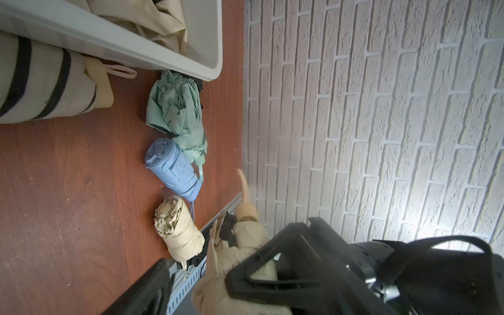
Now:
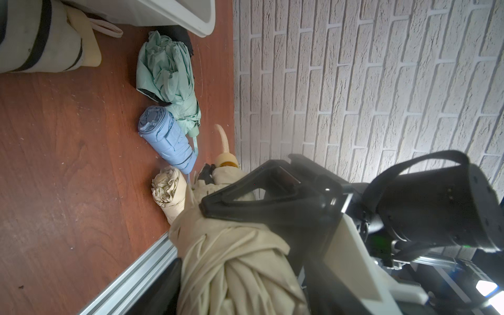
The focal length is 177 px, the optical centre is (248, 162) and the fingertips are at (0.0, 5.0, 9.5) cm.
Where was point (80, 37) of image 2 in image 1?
[95, 84]
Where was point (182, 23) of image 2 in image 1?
[190, 73]
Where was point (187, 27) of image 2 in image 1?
[195, 75]
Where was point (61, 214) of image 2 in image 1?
[61, 250]
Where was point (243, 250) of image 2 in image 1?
out of view
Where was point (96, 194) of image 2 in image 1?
[98, 227]
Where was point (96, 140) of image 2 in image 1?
[103, 174]
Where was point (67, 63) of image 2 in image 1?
[81, 108]
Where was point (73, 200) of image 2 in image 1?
[75, 235]
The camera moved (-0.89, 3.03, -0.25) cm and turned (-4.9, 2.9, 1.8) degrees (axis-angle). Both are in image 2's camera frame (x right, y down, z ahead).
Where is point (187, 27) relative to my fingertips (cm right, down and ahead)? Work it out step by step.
Match in image 1: (195, 75)
Lens distortion: small, but non-square pixels can throw off triangulation
Depth ≈ 19.2 cm
Right of the camera ≈ -6.6 cm
Down from the camera ≈ -13.7 cm
Offset = (right, down, depth) - fingertips = (-6.6, -13.7, 19.2) - (0.0, 5.0, 9.5) = (-6.6, -18.7, 9.7) cm
Between the fingers? no
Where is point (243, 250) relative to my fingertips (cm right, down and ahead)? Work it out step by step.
Match in image 1: out of view, so can't triangulate
Depth ≈ 8.5 cm
Right of the camera ≈ -0.2 cm
Down from the camera ≈ 4.0 cm
Offset = (right, down, depth) - fingertips = (-0.2, 4.0, 8.5) - (0.0, 5.0, 9.5) = (-0.2, -1.0, -1.0) cm
Between the fingers? maybe
